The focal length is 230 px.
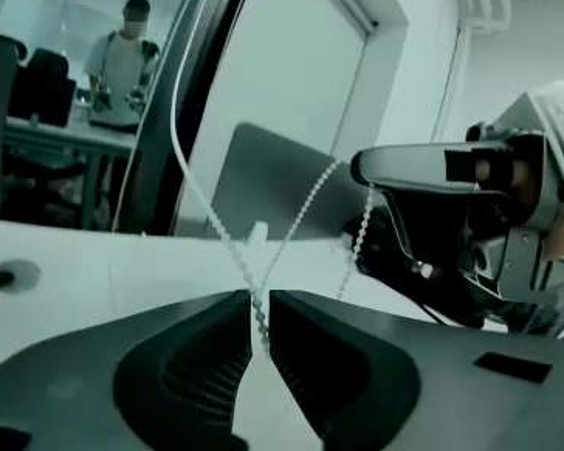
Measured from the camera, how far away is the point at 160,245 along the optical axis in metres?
0.39

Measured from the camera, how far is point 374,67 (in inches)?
36.43

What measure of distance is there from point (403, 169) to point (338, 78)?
1.02 m

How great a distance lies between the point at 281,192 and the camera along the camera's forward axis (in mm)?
527

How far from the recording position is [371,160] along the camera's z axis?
5.91 inches

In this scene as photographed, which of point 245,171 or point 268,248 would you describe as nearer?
point 245,171

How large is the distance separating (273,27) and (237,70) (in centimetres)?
21.5

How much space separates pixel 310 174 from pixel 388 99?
684 mm

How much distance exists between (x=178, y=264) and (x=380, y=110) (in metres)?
1.01

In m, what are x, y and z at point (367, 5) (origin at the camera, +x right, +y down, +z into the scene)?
(0.425, -0.969, 0.749)

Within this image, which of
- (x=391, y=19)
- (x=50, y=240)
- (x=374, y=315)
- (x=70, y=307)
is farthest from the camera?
(x=391, y=19)

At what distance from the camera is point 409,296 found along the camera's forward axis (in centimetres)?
59.0

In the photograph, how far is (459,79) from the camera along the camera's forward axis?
147.9 cm

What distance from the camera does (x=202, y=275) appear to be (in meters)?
0.38

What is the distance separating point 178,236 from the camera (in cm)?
75.6

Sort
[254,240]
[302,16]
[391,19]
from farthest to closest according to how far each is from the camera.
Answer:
[391,19] > [302,16] > [254,240]

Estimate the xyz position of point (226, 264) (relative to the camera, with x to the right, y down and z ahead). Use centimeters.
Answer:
(-10.2, 7.5, 43.7)

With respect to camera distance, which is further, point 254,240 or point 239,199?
point 254,240

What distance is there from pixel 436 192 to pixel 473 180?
26 mm

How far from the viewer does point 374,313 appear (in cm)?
8.3

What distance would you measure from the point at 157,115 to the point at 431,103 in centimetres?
173.6

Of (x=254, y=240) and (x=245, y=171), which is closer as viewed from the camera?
(x=245, y=171)

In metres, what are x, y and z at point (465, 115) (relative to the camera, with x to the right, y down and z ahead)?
(1.615, -0.862, 1.611)
